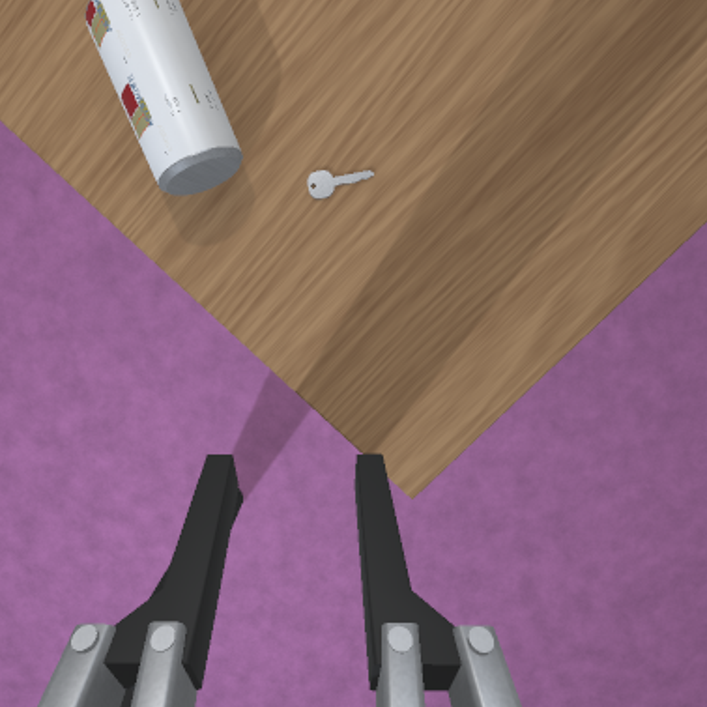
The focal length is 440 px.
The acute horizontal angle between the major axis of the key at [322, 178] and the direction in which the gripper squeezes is 10°.
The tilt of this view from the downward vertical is 8°.
